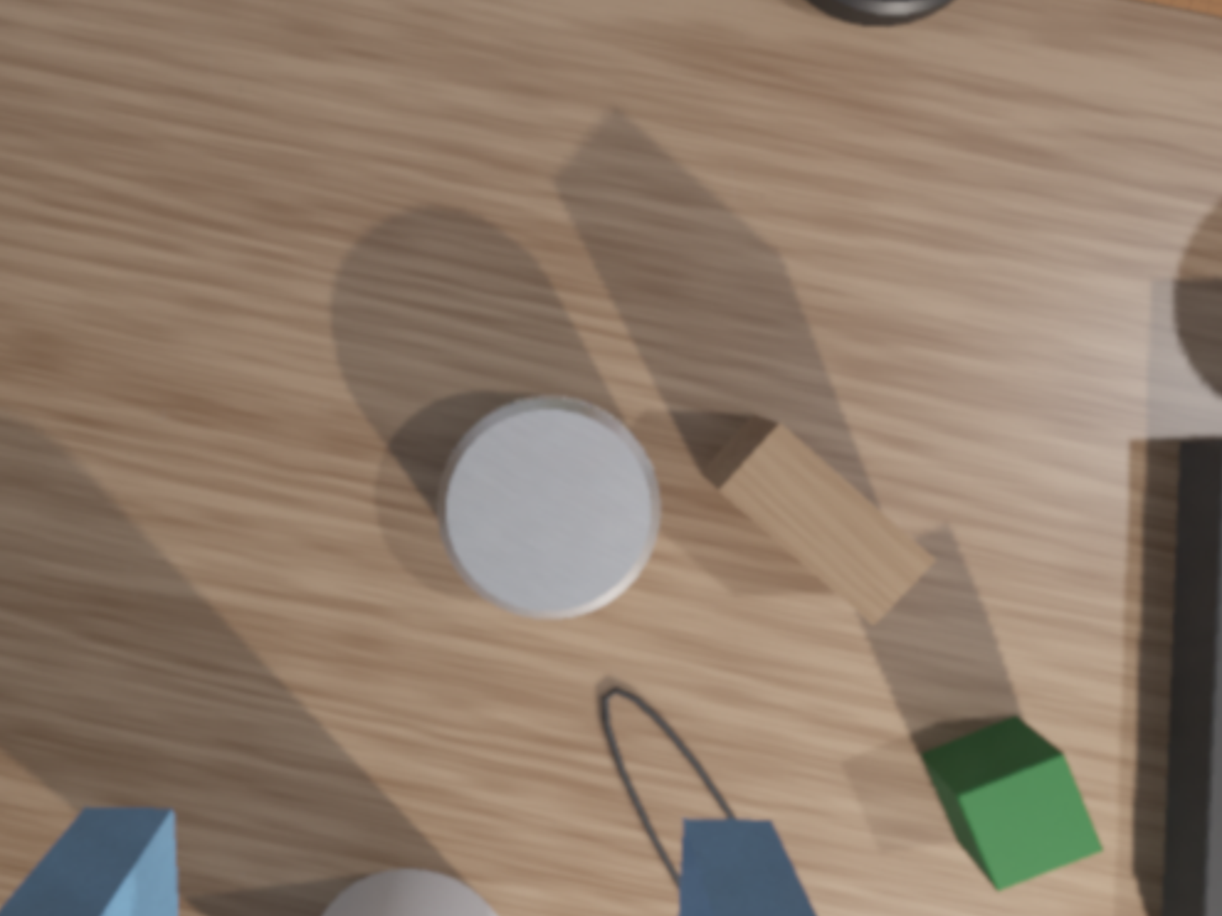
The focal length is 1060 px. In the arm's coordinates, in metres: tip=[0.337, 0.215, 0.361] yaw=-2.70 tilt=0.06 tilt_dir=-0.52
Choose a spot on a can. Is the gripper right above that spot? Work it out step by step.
Can: pixel (549, 507)
Spot straight below the gripper: (513, 521)
Offset right in the picture ≈ 0.014 m
Offset up in the picture ≈ 0.006 m
Picture right, in the arm's axes = (cos(yaw), sin(yaw)) = (cos(-2.70), sin(-2.70)) = (-0.904, -0.427)
Picture up, in the arm's axes = (-sin(yaw), cos(yaw)) = (0.427, -0.904)
Move = offset right × picture right + offset up × picture up = 0.014 × (-0.904, -0.427) + 0.006 × (0.427, -0.904) = (-0.010, -0.011) m
New position = tip + move = (0.337, 0.215) + (-0.010, -0.011) = (0.327, 0.204) m
Distance to move = √((-0.010)² + (-0.011)²) = 0.015 m
Lined up (within 0.02 m)? 0.015 < 0.02, so yes
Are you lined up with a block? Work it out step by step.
Block: pixel (818, 517)
Spot straight below the gripper: (513, 521)
Offset right in the picture ≈ 0.110 m
Offset up in the picture ≈ 0.006 m
Picture right, in the arm's axes = (cos(yaw), sin(yaw)) = (cos(-2.70), sin(-2.70)) = (-0.904, -0.427)
Picture up, in the arm's axes = (-sin(yaw), cos(yaw)) = (0.427, -0.904)
Move = offset right × picture right + offset up × picture up = 0.110 × (-0.904, -0.427) + 0.006 × (0.427, -0.904) = (-0.097, -0.052) m
New position = tip + move = (0.337, 0.215) + (-0.097, -0.052) = (0.240, 0.163) m
Distance to move = √((-0.097)² + (-0.052)²) = 0.110 m
Lined up (within 0.02 m)? 0.110 ≥ 0.02, so no
